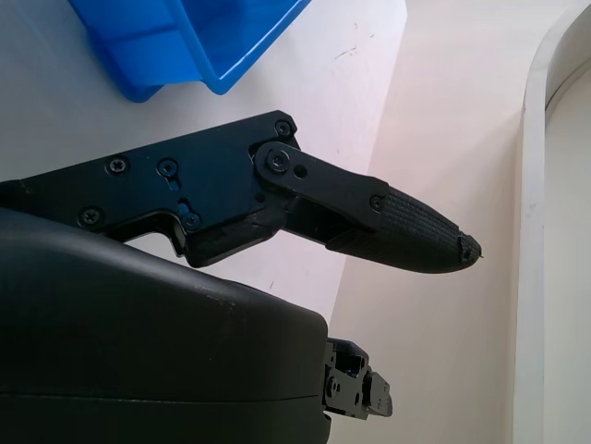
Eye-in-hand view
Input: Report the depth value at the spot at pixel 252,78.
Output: ~330 mm
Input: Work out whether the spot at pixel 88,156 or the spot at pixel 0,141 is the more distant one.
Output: The spot at pixel 88,156
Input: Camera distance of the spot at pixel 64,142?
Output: ~198 mm
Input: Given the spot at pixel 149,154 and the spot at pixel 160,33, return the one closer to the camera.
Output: The spot at pixel 149,154
